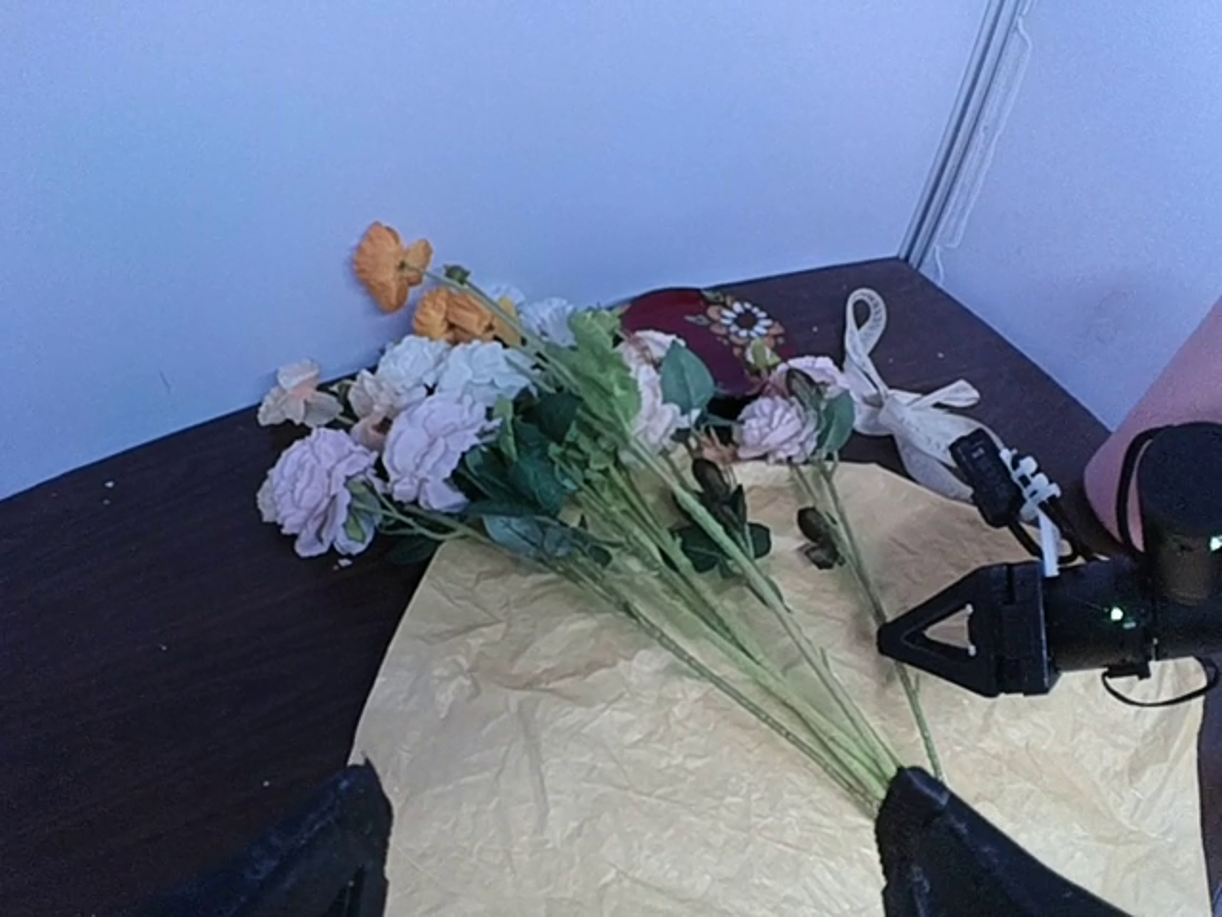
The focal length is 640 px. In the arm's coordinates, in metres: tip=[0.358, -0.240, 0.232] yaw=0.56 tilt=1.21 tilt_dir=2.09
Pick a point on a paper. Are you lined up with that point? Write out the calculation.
Paper: at (566, 774)
Going straight down, the gripper lands: below the image
Error right in the image ≈ -0.008 m
Error up in the image ≈ 0.074 m
Image right, in the arm's axes = (cos(yaw), sin(yaw)) = (cos(0.56), sin(0.56)) = (0.847, 0.531)
Image up, in the arm's axes = (-sin(yaw), cos(yaw)) = (-0.531, 0.847)
Move = error right × image right + error up × image up = -0.008 × (0.847, 0.531) + 0.074 × (-0.531, 0.847) = (-0.046, 0.058) m
New position = tip + move = (0.358, -0.240) + (-0.046, 0.058) = (0.312, -0.182) m
Length of the move = √((-0.046)² + 0.058²) = 0.074 m
Lined up (within 0.02 m)? 0.074 ≥ 0.02, so no
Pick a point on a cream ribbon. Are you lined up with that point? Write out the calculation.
Cream ribbon: at (913, 419)
Going straight down, the gripper lands: below the image
Error right in the image ≈ 0.241 m
Error up in the image ≈ 0.339 m
Image right, in the arm's axes = (cos(yaw), sin(yaw)) = (cos(0.56), sin(0.56)) = (0.847, 0.531)
Image up, in the arm's axes = (-sin(yaw), cos(yaw)) = (-0.531, 0.847)
Move = error right × image right + error up × image up = 0.241 × (0.847, 0.531) + 0.339 × (-0.531, 0.847) = (0.024, 0.415) m
New position = tip + move = (0.358, -0.240) + (0.024, 0.415) = (0.382, 0.175) m
Length of the move = √(0.024² + 0.415²) = 0.416 m
Lined up (within 0.02 m)? 0.416 ≥ 0.02, so no
